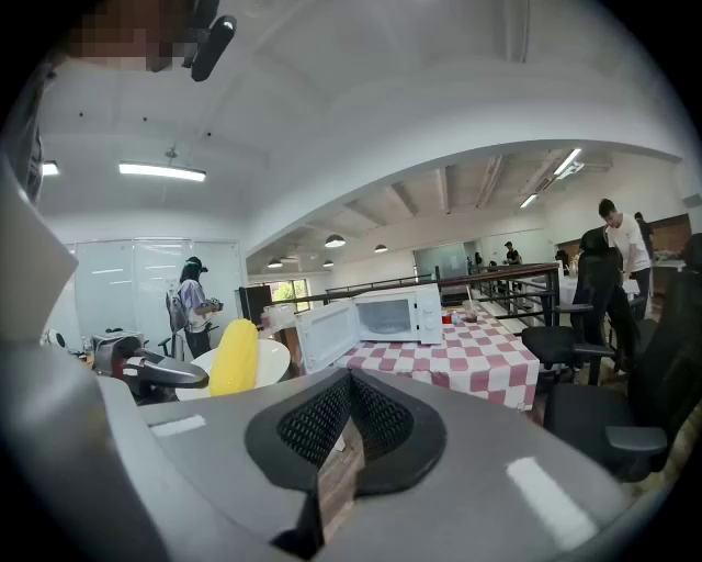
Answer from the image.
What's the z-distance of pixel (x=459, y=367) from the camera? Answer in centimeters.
46.9

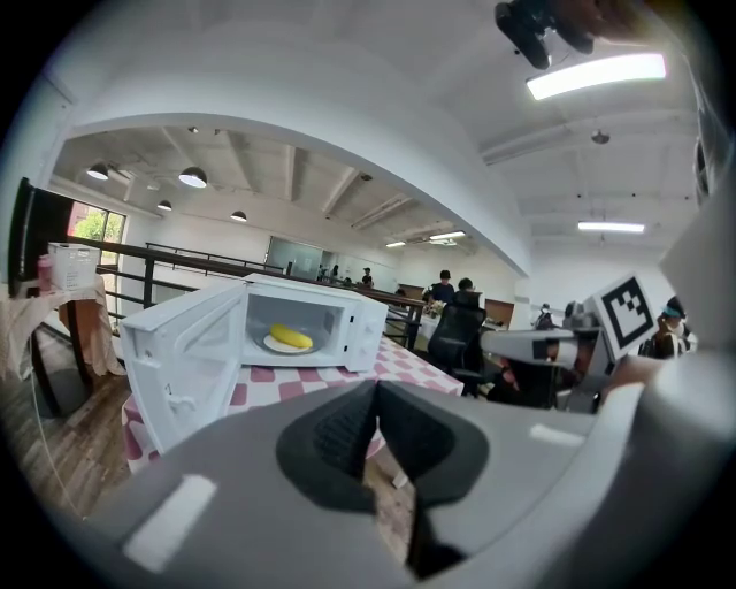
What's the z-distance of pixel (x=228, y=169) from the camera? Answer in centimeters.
287.4

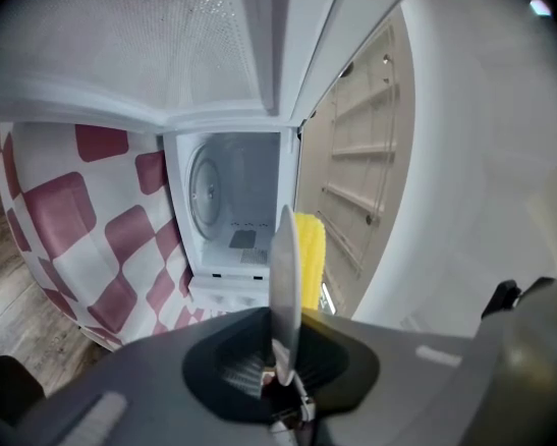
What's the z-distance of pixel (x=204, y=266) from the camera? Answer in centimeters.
34.0

